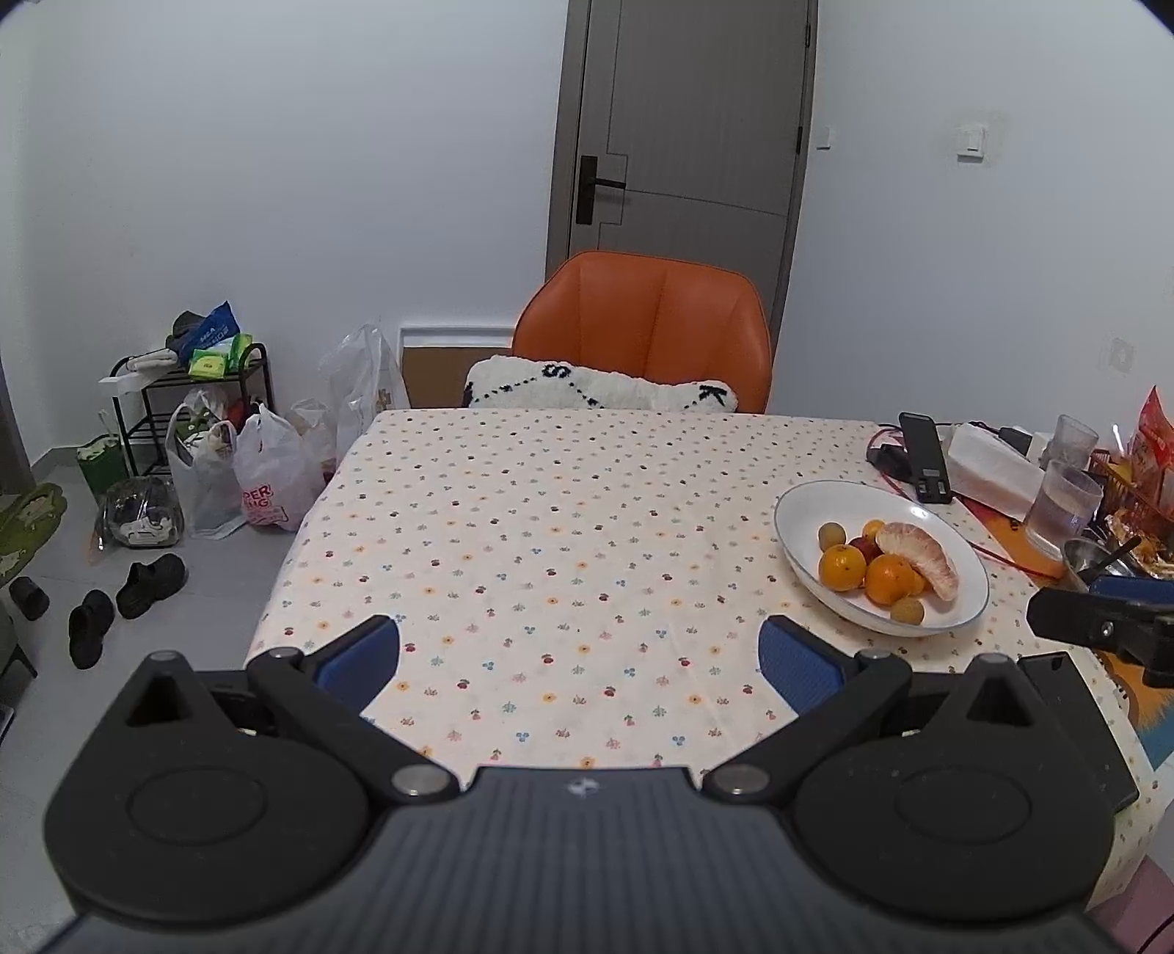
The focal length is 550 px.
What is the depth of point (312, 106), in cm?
129.5
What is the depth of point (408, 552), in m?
0.416
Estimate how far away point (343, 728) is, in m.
0.069
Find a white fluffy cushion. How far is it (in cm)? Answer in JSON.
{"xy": [499, 382], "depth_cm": 94.0}
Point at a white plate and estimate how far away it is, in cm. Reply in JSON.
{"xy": [813, 505], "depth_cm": 47.5}
